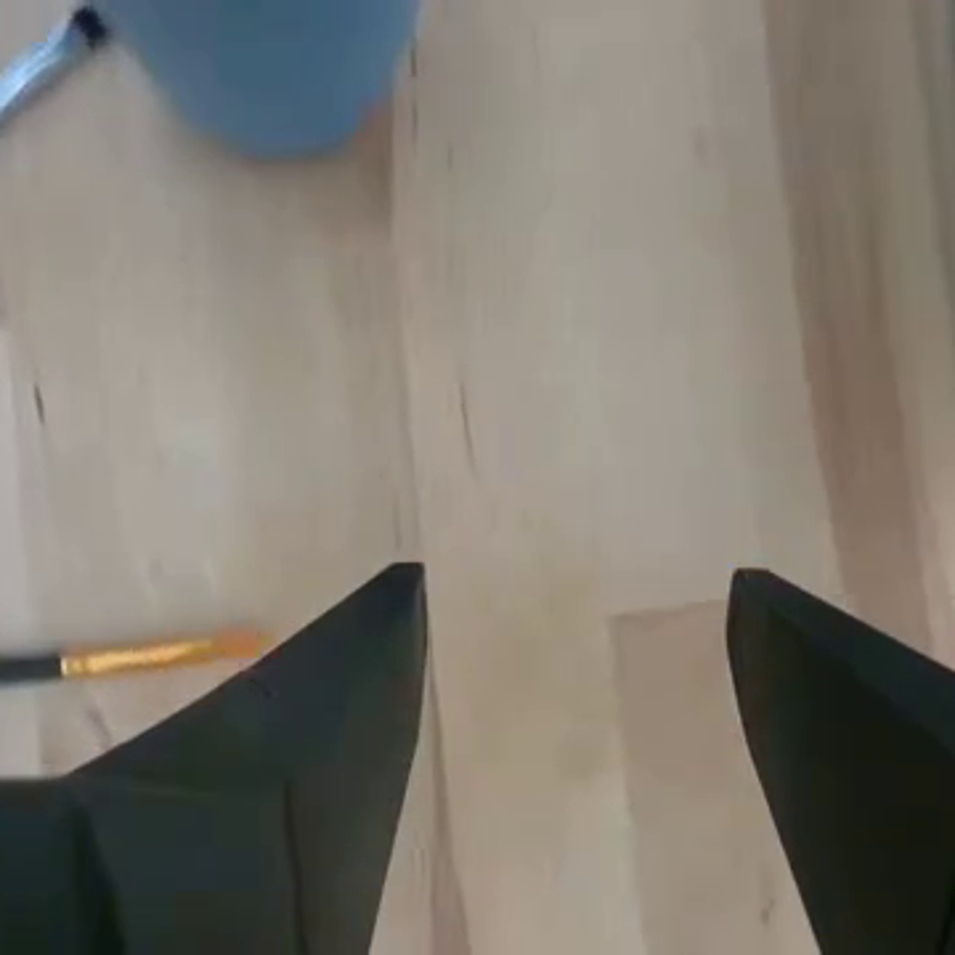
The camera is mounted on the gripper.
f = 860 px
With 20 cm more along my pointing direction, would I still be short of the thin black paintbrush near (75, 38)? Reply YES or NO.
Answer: NO.
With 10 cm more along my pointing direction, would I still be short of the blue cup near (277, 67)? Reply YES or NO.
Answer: NO.
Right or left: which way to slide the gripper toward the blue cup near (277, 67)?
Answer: Left.
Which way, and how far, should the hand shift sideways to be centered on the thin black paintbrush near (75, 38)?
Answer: 11.6 cm to the left.
